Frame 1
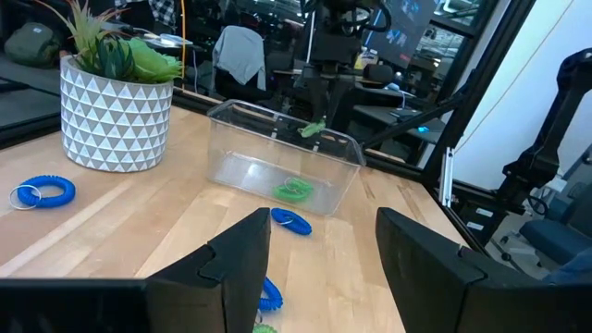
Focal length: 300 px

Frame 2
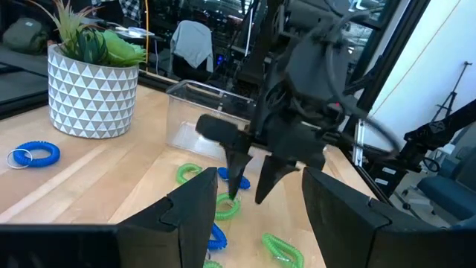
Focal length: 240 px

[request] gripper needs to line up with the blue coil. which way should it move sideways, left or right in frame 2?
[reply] Left
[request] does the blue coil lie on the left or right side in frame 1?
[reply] Left
